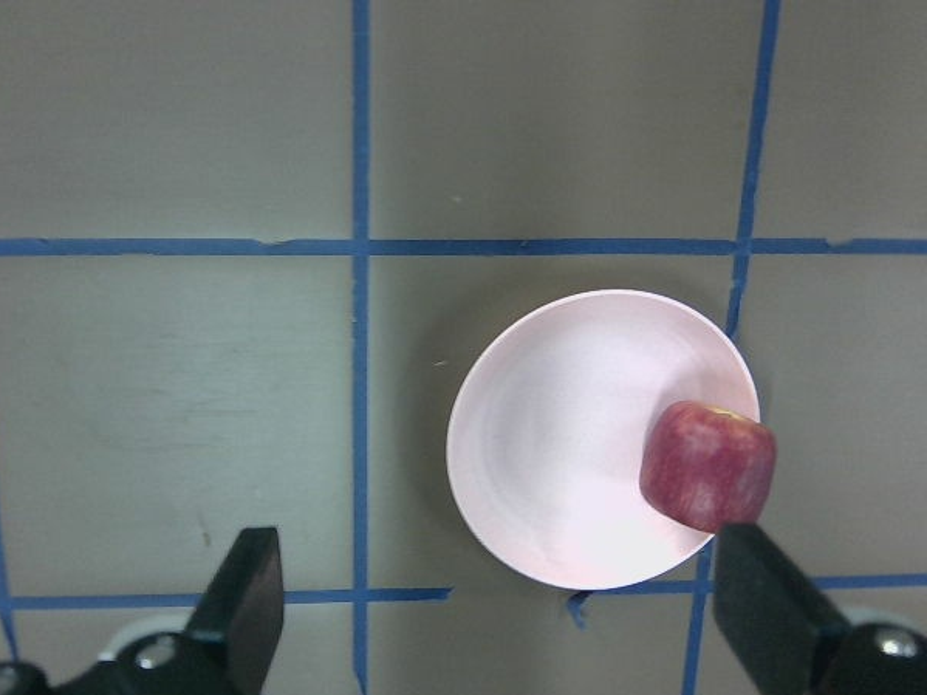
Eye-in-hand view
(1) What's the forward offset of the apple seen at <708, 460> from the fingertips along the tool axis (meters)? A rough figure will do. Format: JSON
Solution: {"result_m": 0.25}
